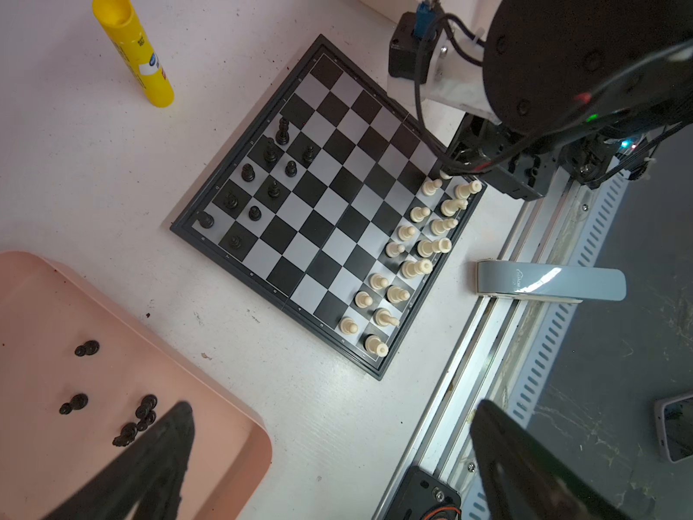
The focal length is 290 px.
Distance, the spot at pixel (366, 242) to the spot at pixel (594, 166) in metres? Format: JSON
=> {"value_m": 0.356}
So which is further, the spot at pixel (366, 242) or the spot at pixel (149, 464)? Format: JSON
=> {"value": "spot at pixel (366, 242)"}
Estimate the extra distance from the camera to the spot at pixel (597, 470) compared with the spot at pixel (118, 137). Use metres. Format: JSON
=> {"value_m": 0.131}
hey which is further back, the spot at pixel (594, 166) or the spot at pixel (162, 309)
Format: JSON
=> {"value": "spot at pixel (594, 166)"}
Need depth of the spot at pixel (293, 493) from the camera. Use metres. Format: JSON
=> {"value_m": 0.295}
